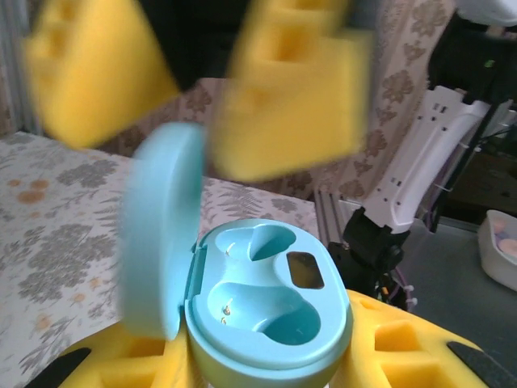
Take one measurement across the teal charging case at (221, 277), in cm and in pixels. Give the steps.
Real span ≈ 3.9 cm
Edges: (163, 338), (275, 221)
Span in the image = √((275 - 163)² + (338 - 221)²) = 162 px
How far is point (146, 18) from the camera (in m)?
0.12
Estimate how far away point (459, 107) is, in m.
0.36
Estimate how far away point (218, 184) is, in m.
0.73
